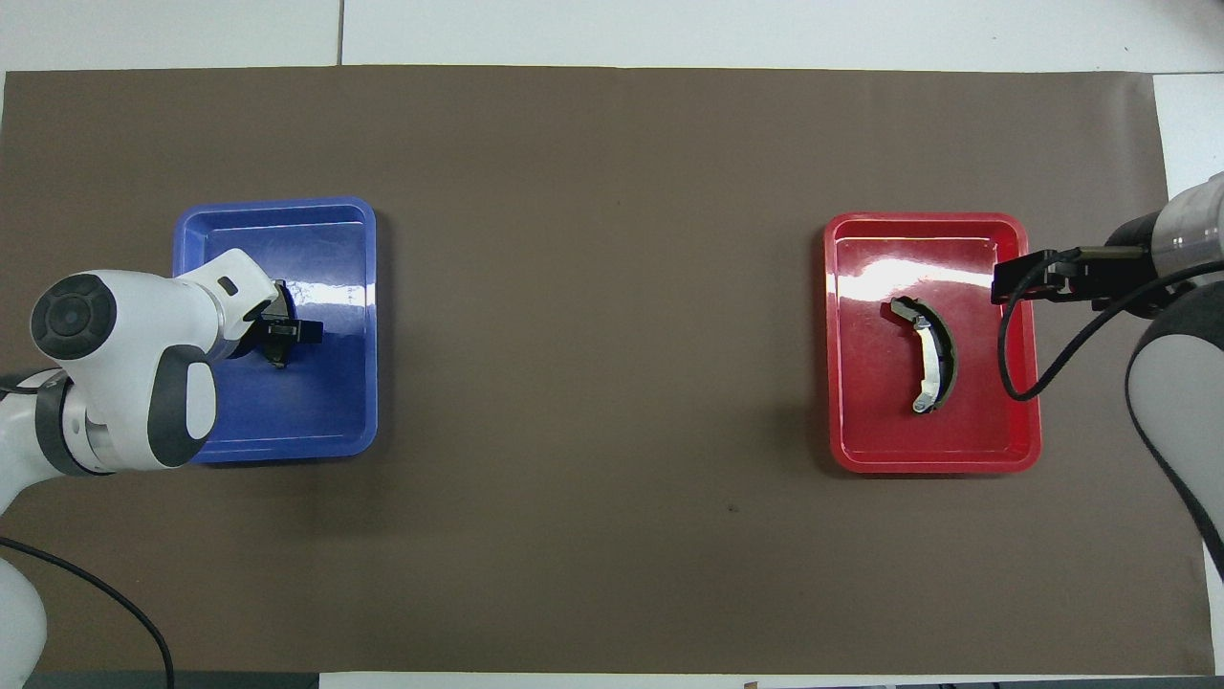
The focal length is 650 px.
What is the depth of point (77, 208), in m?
0.886
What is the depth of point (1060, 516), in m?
0.841
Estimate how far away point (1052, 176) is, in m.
0.883
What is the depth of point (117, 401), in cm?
53.8
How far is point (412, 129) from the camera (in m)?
0.891
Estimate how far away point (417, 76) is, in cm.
89.7
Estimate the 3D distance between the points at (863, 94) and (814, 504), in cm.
55.7
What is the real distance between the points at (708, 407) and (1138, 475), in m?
0.559
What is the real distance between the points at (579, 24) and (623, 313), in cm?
41.4
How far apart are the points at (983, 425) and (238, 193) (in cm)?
102.8
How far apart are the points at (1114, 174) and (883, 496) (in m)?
0.539
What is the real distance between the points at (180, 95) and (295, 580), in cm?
67.3
